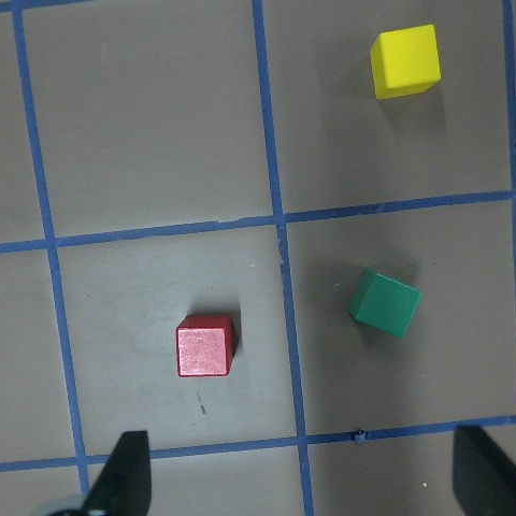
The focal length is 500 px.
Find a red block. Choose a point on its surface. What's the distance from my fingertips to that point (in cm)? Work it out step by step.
Where the fingertips would meet: at (297, 438), depth ~ 16.0 cm
Red block: at (206, 343), depth ~ 47.1 cm
Forward = object depth - fingertip depth = 47.1 - 16.0 = 31.1 cm
Right of the fingertips ~ -6.1 cm
Down from the fingertips ~ 2.1 cm
Distance = sqrt(forward**2 + right**2 + down**2) = sqrt(31.1**2 + (-6.1)**2 + 2.1**2) = 31.8 cm
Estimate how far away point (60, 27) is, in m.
0.494
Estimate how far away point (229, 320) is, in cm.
50.9
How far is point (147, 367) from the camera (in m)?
0.529
